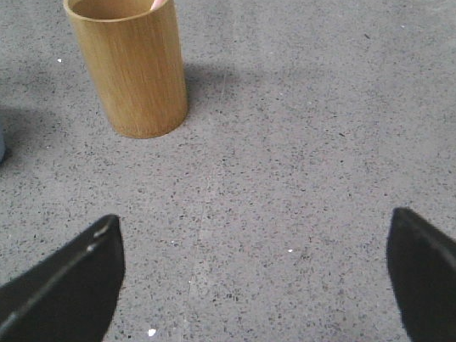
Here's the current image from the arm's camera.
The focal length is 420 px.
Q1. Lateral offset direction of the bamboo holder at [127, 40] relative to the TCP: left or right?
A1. left

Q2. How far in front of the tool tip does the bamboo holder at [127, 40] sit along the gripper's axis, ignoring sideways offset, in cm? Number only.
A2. 21.6

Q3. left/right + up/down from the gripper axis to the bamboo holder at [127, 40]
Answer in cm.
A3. 9.9 to the left, then 2.3 up

